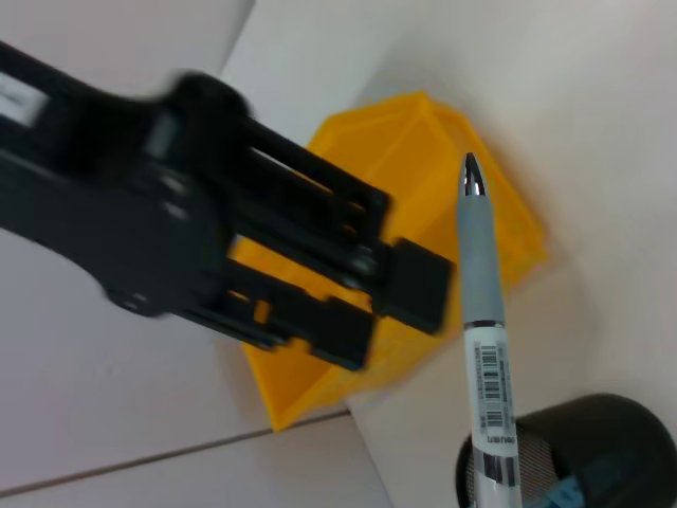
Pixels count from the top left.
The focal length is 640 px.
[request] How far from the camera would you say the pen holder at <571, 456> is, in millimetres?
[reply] Around 316 mm.
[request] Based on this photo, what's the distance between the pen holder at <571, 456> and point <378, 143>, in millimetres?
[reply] Approximately 235 mm.
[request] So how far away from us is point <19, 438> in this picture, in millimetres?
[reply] Roughly 428 mm from the viewpoint.
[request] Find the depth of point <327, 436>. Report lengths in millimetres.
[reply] About 556 mm from the camera.
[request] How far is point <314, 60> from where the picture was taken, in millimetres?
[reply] Looks like 615 mm.
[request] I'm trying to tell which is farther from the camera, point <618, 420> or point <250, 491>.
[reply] I think point <250, 491>.
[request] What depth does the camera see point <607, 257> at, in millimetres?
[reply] Approximately 401 mm.
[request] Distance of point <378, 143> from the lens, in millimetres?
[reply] About 447 mm from the camera.
